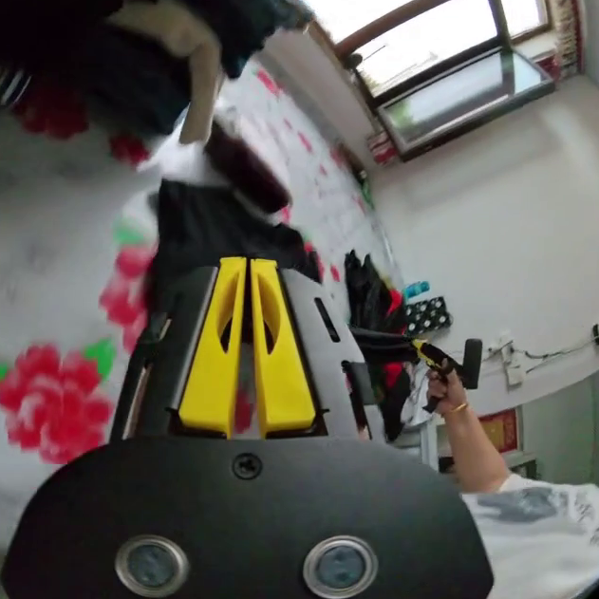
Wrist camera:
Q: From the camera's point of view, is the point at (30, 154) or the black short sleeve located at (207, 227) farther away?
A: the black short sleeve located at (207, 227)
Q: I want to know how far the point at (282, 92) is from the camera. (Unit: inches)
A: 57.2 inches
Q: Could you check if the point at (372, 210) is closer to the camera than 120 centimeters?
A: no
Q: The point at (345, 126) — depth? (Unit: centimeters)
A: 202.3 centimeters
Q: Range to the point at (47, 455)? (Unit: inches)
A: 8.0 inches
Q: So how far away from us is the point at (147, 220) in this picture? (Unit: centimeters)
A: 42.5 centimeters
